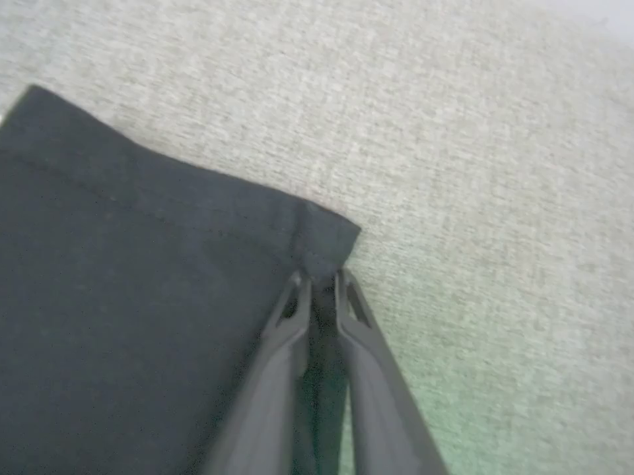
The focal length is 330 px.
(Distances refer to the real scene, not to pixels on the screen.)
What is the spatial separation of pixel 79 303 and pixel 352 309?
0.236 ft

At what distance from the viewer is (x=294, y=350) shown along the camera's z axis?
7.1cm

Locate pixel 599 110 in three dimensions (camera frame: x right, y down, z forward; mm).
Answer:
(126, -57, 138)

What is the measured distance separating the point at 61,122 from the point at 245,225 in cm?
6.0

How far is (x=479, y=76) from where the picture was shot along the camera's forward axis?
0.418 ft

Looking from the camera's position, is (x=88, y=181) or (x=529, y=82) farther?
(x=529, y=82)

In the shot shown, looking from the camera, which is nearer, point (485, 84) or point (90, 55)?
point (90, 55)

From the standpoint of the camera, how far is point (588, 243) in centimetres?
11.9

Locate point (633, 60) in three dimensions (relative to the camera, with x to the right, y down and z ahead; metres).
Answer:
(0.161, -0.090, 0.154)

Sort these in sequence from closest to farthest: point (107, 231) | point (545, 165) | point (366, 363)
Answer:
point (366, 363)
point (107, 231)
point (545, 165)

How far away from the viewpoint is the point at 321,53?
0.116 meters

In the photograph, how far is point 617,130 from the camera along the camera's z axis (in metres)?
0.137

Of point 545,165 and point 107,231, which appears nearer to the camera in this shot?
point 107,231

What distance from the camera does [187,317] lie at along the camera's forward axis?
0.089 metres

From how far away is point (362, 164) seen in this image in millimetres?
108

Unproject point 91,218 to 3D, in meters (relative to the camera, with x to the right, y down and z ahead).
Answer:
(-0.063, -0.005, 0.091)

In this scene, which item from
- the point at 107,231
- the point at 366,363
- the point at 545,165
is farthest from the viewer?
the point at 545,165

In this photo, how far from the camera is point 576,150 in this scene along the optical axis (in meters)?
0.128

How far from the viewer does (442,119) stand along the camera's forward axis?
118 mm

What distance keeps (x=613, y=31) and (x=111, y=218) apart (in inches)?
9.53

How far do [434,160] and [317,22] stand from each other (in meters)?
0.067

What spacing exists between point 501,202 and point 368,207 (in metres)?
0.051

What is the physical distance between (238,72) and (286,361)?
9.2 cm
